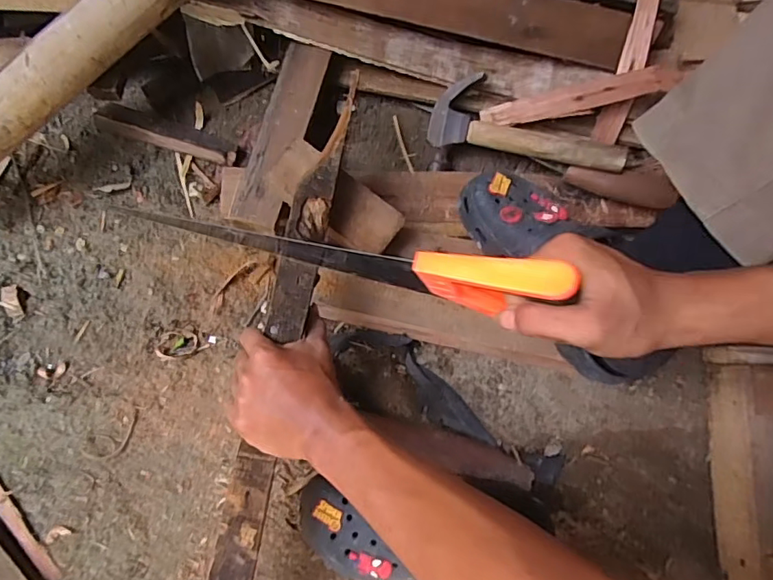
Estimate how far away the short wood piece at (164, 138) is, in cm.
66.7
